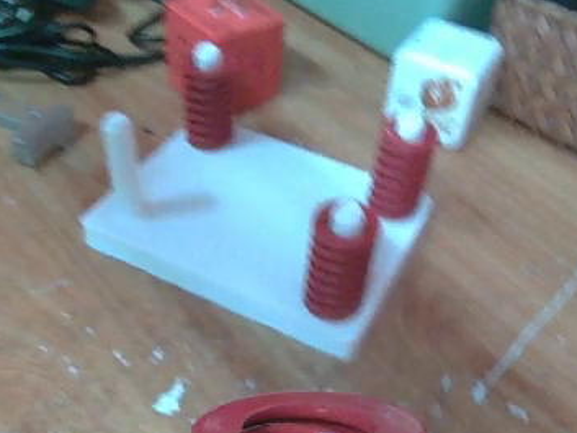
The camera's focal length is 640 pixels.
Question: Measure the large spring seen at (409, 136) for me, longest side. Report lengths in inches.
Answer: 2.3 inches

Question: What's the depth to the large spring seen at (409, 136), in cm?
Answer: 31.7 centimeters

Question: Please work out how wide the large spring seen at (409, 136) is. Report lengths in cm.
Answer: 2.7 centimeters

